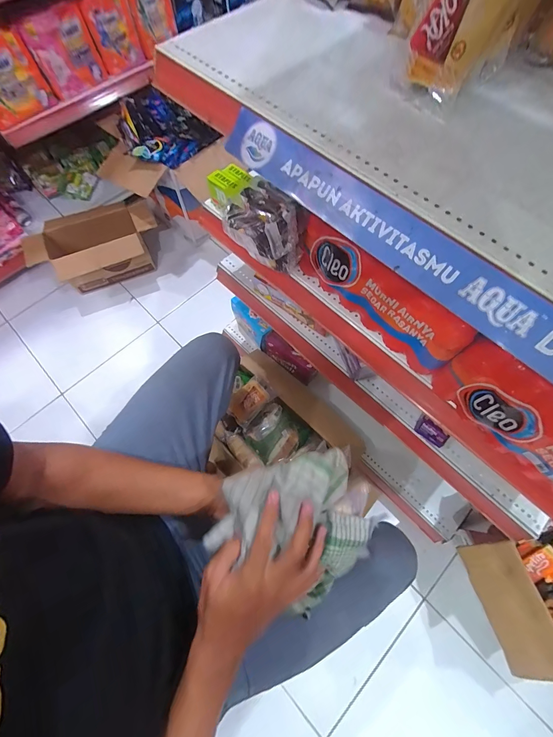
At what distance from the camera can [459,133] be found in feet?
1.120

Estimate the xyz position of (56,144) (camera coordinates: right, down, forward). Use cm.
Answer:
(-90.5, -91.9, 127.4)

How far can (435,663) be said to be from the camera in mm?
786

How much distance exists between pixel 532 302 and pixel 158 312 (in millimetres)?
1164

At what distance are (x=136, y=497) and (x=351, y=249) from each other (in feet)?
1.446

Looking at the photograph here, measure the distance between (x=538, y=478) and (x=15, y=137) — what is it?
162.8 centimetres

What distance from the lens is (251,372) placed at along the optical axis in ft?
2.860

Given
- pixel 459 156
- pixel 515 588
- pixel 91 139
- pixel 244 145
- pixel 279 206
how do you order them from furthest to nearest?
pixel 91 139
pixel 515 588
pixel 279 206
pixel 244 145
pixel 459 156

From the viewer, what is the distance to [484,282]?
11.26 inches

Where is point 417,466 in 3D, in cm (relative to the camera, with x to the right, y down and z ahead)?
(38.8, 27.1, 85.7)

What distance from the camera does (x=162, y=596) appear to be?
324mm

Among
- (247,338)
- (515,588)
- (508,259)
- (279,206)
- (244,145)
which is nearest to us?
(508,259)

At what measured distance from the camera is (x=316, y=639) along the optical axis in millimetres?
425

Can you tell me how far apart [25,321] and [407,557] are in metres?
1.473

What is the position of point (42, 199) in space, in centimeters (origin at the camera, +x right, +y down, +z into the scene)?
(-97.7, -70.4, 129.5)

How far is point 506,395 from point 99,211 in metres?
1.366

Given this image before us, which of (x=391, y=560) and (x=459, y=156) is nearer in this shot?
(x=459, y=156)

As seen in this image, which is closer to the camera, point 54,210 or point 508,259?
point 508,259

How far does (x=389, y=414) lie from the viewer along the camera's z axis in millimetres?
680

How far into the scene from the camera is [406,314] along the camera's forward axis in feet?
1.444

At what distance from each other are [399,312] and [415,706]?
0.976m

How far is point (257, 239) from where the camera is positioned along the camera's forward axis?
47.0 centimetres

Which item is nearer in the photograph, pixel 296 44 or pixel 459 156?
pixel 459 156
